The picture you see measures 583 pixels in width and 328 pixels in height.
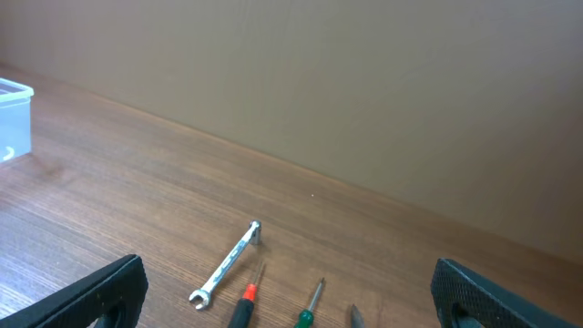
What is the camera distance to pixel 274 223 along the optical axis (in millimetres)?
442

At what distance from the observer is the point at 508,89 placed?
50.3 cm

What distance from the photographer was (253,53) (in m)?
0.597

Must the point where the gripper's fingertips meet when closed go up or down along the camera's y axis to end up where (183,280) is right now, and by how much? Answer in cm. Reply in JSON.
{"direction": "down", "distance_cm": 9.0}

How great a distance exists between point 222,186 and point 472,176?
47.4cm

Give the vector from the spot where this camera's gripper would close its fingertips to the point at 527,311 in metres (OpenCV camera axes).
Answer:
(0.051, -0.004, -0.033)

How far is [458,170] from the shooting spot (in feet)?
1.882

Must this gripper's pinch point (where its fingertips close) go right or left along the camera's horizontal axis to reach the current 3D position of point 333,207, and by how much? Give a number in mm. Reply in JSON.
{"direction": "right", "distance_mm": 81}

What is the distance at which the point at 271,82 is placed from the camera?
0.609 meters

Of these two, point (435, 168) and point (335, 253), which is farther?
point (435, 168)

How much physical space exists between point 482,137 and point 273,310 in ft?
1.587

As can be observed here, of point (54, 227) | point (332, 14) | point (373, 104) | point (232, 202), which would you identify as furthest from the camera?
point (373, 104)

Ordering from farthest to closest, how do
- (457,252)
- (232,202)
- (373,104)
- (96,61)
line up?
(96,61), (373,104), (457,252), (232,202)

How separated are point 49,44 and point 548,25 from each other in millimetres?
1032

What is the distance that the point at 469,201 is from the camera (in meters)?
0.590

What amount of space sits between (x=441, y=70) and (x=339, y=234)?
0.340 metres

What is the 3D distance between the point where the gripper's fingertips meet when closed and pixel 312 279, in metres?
0.287

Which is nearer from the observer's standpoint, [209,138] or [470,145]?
[470,145]

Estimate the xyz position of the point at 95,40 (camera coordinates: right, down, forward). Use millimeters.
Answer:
(-452, -286, 683)

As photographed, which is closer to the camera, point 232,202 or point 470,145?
point 232,202

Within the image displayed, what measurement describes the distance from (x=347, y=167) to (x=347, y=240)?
0.215 m

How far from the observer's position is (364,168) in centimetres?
62.2

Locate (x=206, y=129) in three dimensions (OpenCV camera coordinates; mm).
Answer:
(-192, -77, 690)

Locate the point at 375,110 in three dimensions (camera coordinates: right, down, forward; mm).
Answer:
(169, -102, 574)

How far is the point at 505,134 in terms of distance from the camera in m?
0.529

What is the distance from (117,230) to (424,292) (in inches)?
15.63

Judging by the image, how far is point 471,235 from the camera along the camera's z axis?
0.564 metres
